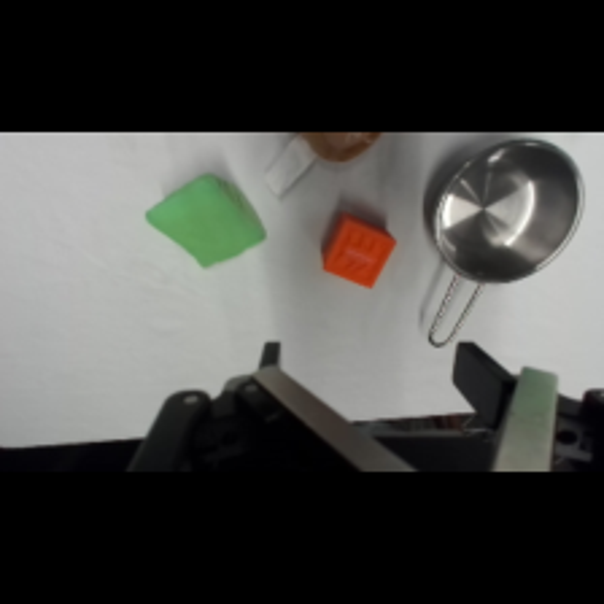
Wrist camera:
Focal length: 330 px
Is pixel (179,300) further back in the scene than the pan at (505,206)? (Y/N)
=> Y
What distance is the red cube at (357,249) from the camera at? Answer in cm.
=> Approximately 32.6 centimetres.
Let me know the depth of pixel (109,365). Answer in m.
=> Around 0.457 metres.
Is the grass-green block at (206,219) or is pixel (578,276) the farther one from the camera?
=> Looks like pixel (578,276).
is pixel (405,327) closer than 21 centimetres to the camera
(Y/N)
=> N
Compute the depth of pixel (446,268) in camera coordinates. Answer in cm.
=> It's 38.3 centimetres away.
